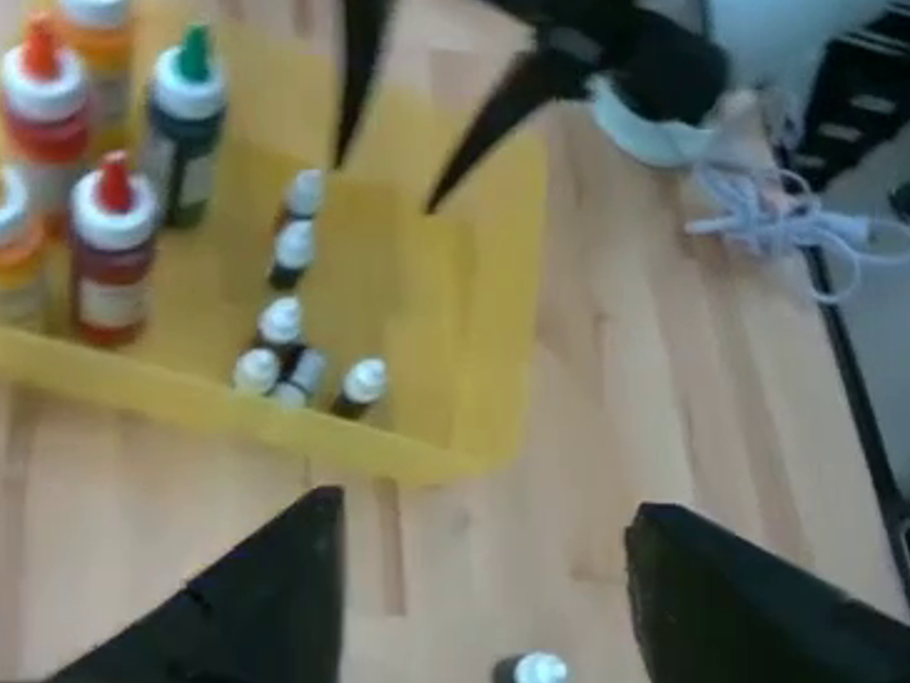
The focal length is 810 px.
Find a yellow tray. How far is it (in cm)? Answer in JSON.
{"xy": [420, 290], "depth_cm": 44.5}
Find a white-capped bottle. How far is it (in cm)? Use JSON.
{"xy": [362, 387], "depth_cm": 36.8}
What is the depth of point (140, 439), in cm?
36.1
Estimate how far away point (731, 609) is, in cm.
7.8
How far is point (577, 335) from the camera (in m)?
0.471
